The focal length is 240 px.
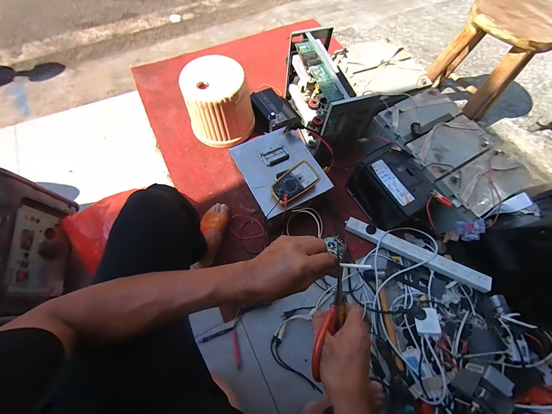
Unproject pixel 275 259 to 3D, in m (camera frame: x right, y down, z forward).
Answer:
(0.000, 0.074, 0.333)

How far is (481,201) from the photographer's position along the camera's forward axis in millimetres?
783

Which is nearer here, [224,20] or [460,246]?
[460,246]

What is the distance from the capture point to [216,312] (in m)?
0.791

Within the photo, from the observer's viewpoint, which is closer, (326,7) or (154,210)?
(154,210)

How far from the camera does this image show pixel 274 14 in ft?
4.930

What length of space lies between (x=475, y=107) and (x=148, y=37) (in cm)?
174.3

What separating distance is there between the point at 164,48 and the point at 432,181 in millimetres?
1516

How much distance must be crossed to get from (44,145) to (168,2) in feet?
4.047

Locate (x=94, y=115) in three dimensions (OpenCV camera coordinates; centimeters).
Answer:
(-82.8, -41.6, 108.1)

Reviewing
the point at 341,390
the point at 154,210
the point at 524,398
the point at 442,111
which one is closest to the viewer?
the point at 341,390

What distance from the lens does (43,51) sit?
4.244 ft

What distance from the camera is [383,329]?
79.4 centimetres

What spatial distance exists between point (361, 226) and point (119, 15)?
72.22 inches

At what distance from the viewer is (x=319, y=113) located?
997mm

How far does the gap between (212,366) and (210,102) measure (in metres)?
0.896

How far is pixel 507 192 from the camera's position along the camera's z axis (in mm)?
800

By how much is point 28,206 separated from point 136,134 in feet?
1.662

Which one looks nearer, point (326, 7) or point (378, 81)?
point (378, 81)

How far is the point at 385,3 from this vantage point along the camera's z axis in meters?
1.600

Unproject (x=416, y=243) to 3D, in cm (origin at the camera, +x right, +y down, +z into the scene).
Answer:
(54.0, 14.1, 91.3)

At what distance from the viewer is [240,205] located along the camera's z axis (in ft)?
3.062

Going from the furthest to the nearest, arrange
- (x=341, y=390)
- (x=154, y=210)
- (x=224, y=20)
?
(x=224, y=20)
(x=154, y=210)
(x=341, y=390)
